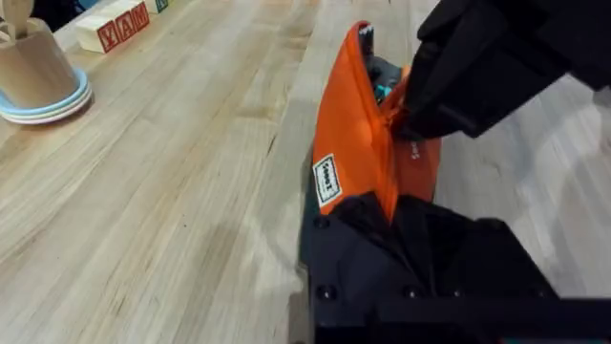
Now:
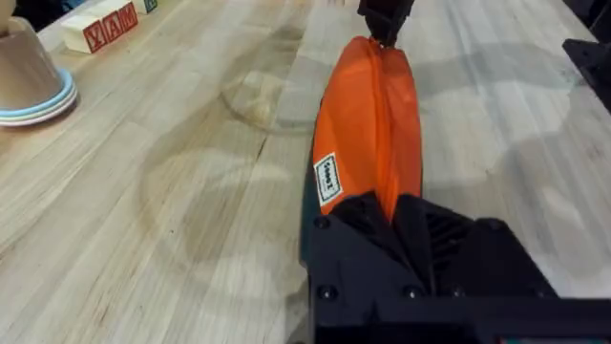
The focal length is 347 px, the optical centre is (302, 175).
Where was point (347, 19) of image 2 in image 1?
[357, 15]
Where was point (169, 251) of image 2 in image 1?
[182, 245]
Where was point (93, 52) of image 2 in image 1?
[106, 51]
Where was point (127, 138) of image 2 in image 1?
[140, 135]
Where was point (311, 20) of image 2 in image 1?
[320, 17]
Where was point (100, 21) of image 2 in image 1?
[113, 21]
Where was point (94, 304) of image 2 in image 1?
[110, 295]
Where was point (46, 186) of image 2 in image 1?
[63, 182]
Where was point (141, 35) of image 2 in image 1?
[153, 35]
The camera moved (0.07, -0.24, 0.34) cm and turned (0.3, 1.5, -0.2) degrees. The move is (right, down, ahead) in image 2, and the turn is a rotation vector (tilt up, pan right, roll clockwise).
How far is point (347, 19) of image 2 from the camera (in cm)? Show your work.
Same point in image 1: (357, 15)
Lens distortion: small
With the camera's turn undone = (357, 15) rotated by (-0.3, -1.5, 0.2) degrees = (348, 18)
Shift in x = 348 - 347 = 1 px, too small to triangulate
Depth ~ 52.3 cm
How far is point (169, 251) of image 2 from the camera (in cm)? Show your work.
Same point in image 1: (182, 245)
Lens distortion: small
With the camera's turn undone = (182, 245) rotated by (-0.3, -1.5, 0.2) degrees = (171, 247)
Shift in y = 247 - 251 = -4 px, too small to triangulate
Depth ~ 24.3 cm
